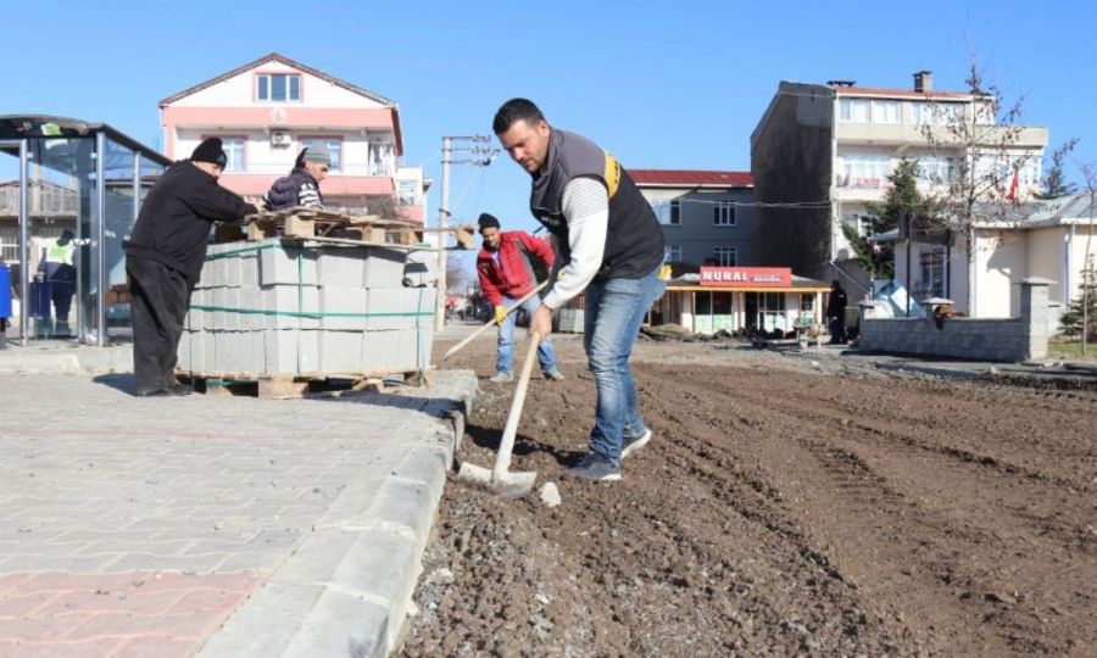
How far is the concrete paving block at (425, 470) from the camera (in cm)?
475.8
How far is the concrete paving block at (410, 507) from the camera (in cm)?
391.4
